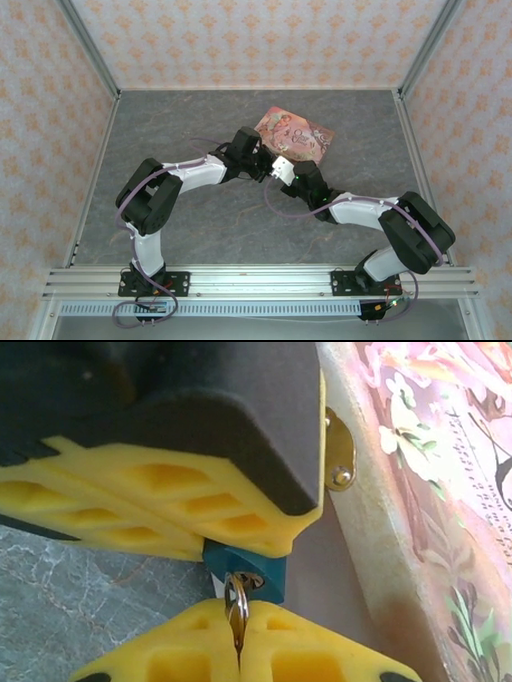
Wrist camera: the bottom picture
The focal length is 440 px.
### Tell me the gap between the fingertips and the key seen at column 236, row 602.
0.3 in.

